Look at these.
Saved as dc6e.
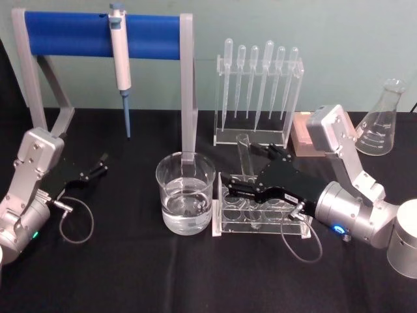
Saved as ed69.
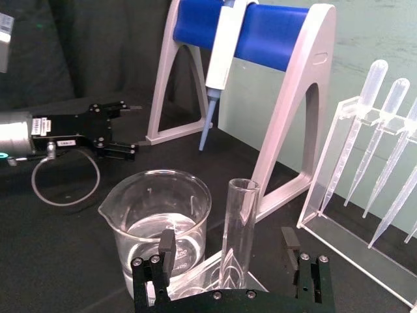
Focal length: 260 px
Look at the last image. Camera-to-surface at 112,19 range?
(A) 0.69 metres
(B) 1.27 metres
(A) 0.69 metres
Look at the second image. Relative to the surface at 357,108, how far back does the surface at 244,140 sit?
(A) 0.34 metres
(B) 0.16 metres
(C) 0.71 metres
(C) 0.71 metres
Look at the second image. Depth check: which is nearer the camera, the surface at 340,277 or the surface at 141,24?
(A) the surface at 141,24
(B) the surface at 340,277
(B) the surface at 340,277
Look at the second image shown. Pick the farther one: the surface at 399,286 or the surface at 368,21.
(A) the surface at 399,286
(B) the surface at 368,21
(B) the surface at 368,21
